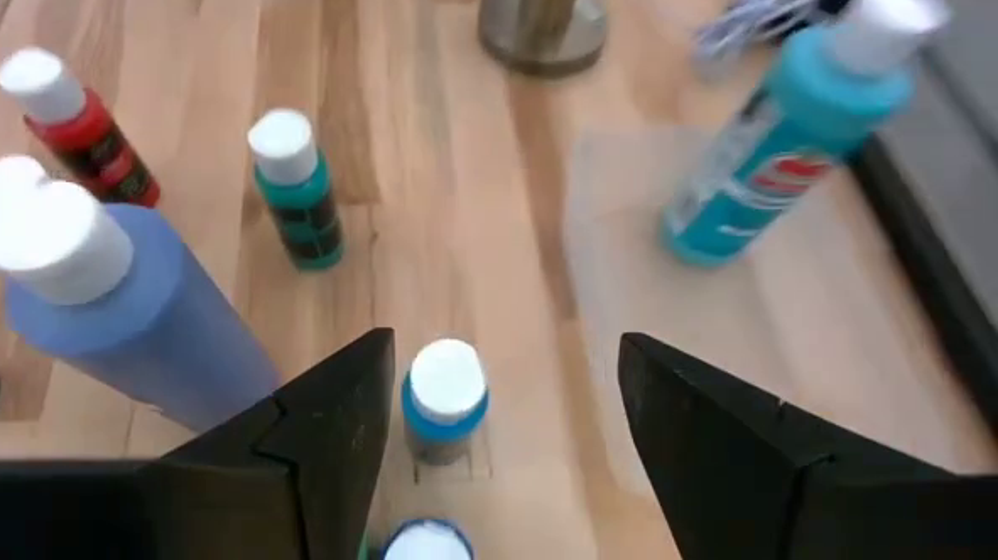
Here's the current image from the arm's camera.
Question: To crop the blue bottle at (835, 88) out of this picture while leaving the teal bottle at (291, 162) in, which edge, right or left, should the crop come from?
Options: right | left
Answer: right

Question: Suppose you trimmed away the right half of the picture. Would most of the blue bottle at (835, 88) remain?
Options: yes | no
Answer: no

